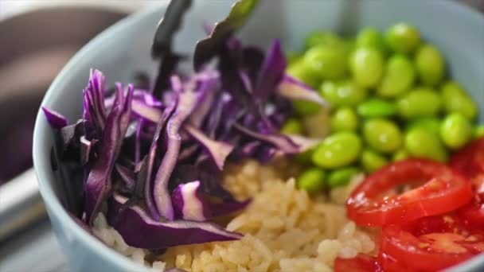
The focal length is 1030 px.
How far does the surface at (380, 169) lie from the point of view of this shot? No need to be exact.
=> It's about 30 centimeters away.
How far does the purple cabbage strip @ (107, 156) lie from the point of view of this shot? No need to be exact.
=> It's about 27 centimeters away.
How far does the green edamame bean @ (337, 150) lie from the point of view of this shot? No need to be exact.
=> It's about 31 centimeters away.
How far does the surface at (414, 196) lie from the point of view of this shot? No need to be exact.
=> It's about 28 centimeters away.
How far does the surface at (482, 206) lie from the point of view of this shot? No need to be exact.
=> It's about 28 centimeters away.
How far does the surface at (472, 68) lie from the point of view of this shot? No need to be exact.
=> It's about 32 centimeters away.
